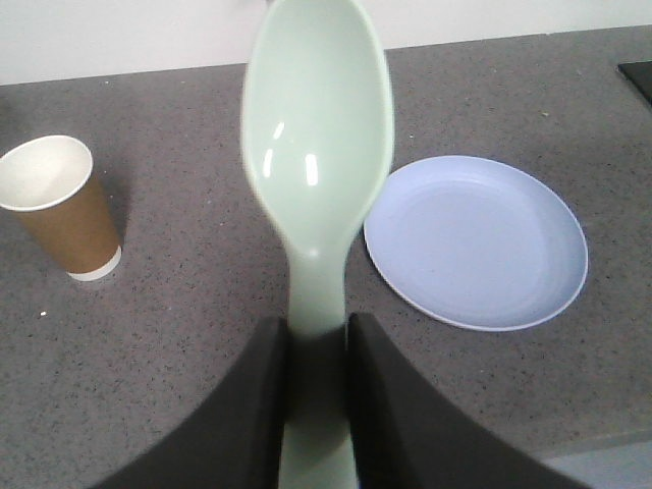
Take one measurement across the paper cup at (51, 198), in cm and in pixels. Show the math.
True span ≈ 14.1 cm
Edge pixels: (33, 141), (78, 279)
Span in pixels = √((78 − 33)² + (279 − 141)²) = 145 px
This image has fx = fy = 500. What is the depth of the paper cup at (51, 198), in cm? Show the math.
Distance = focal length × true span ÷ span in pixels = 500 × 14.1 ÷ 145 = 48.6 cm
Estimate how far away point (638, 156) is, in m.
0.623
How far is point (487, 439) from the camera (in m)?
0.070
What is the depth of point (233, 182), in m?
0.604
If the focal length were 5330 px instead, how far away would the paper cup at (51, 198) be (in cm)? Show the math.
Distance = focal length × true span ÷ span in pixels = 5330 × 14.1 ÷ 145 = 518.3 cm
